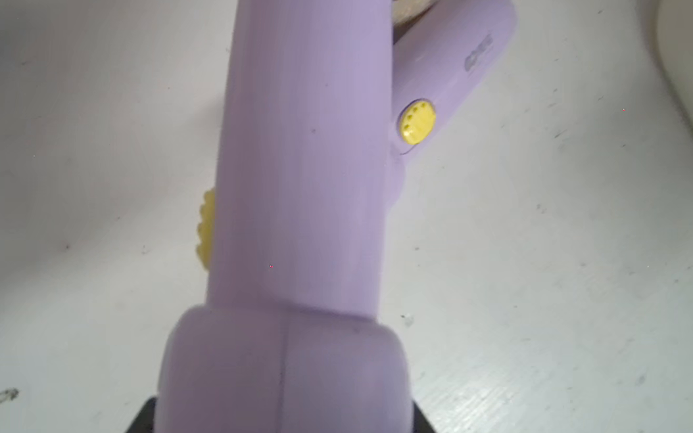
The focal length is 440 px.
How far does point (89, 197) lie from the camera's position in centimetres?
15.5

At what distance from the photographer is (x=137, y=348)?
0.161 m

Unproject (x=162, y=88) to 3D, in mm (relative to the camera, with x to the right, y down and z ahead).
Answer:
(-76, -49, 167)

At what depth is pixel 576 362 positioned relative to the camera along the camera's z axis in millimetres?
245

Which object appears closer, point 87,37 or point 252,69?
point 252,69

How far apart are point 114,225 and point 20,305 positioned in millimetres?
41

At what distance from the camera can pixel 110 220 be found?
0.158 m

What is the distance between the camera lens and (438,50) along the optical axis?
175mm

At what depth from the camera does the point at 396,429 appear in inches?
2.95

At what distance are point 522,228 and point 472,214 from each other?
1.14 inches

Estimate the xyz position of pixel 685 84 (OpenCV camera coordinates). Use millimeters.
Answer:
(182, -70, 270)

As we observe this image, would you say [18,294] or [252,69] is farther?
[18,294]

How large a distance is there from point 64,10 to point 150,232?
0.295 ft

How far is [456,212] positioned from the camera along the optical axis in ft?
0.727

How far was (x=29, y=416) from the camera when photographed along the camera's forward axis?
0.146 meters

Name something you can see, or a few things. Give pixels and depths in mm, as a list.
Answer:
- lilac flashlight [303, 105]: 80 mm

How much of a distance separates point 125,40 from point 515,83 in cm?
19.2

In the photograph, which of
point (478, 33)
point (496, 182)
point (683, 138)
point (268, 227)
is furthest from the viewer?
point (683, 138)
